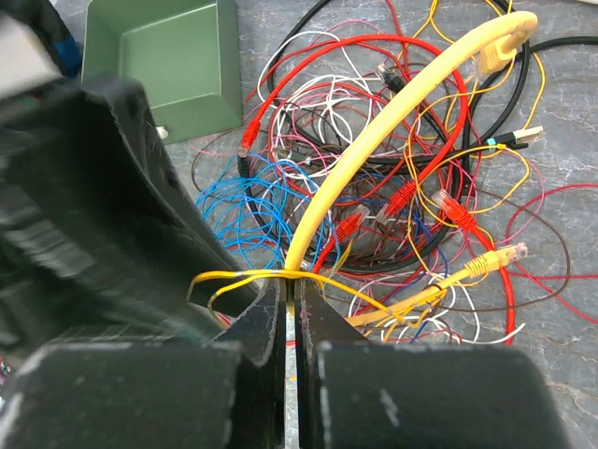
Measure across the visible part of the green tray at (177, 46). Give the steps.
Actual span ≈ 19.3 cm
Opposite edges: (83, 71), (239, 71)
Apparent span = 239 - 83 = 156 px
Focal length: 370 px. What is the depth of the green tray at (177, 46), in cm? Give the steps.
Depth = focal length × actual span / apparent span = 370 × 19.3 / 156 = 45.8 cm
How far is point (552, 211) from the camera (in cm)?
32.0
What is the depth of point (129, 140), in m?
0.131
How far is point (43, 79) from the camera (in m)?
0.126
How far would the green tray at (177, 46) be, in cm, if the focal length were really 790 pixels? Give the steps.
Depth = focal length × actual span / apparent span = 790 × 19.3 / 156 = 97.7 cm
